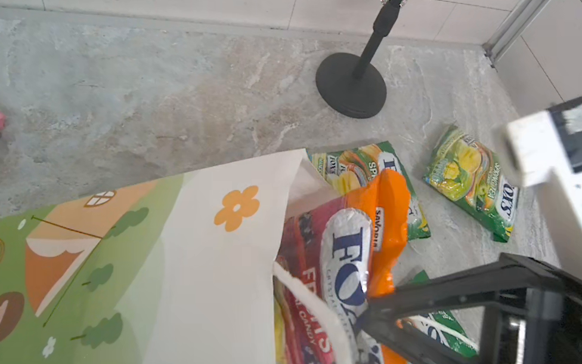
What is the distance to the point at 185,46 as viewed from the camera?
544 millimetres

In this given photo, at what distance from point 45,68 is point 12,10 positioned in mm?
90

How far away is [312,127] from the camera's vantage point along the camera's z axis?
0.534 metres

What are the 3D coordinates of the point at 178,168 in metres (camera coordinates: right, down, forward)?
(-0.119, -0.016, 0.465)

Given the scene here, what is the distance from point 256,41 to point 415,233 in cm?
33.5

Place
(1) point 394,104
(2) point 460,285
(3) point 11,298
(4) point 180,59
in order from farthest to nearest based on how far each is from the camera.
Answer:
(1) point 394,104 > (4) point 180,59 > (3) point 11,298 > (2) point 460,285

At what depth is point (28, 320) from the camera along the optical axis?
0.751 feet

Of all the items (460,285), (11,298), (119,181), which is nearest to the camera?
(460,285)

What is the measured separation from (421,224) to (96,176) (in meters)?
0.367

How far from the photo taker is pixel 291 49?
1.933 ft

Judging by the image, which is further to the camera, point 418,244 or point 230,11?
point 230,11

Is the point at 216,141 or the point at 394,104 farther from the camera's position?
the point at 394,104

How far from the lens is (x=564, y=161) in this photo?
0.162 metres

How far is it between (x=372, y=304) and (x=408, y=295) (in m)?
0.018

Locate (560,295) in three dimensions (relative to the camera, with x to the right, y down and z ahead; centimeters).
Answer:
(11.9, 4.7, 16.4)

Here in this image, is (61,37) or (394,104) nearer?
(61,37)

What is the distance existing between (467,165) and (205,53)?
0.401 metres

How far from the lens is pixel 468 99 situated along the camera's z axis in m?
0.644

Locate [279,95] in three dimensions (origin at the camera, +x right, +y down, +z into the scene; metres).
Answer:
(-0.012, -0.111, 0.544)

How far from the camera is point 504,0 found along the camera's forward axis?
0.686m

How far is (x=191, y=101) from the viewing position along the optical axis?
0.508m

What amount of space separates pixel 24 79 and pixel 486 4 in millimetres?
719

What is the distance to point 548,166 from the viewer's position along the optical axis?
165 mm
